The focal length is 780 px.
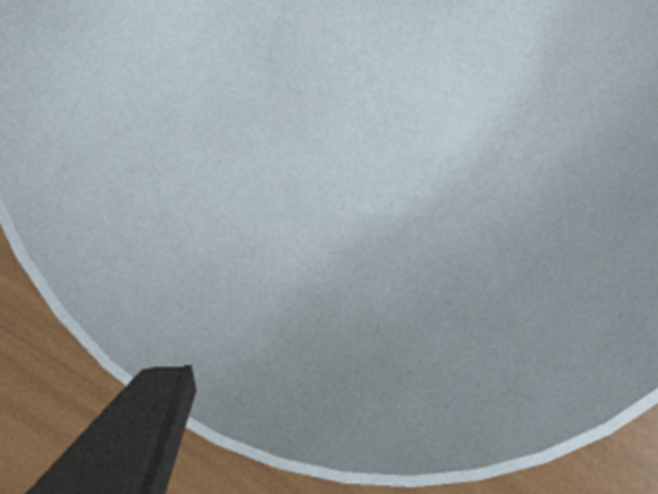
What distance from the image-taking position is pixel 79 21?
0.21 meters

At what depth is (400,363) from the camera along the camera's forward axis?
21.9 cm

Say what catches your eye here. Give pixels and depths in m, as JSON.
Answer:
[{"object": "bowl", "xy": [402, 100], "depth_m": 0.221}]

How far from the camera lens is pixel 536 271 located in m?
0.21

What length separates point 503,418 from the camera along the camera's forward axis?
0.20 m

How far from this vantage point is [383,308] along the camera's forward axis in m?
0.23

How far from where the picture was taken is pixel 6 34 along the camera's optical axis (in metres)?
0.20

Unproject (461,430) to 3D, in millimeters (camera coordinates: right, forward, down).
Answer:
(34, 200, 48)

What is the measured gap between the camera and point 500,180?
8.67 inches

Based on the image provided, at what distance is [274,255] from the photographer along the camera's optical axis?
0.759 ft
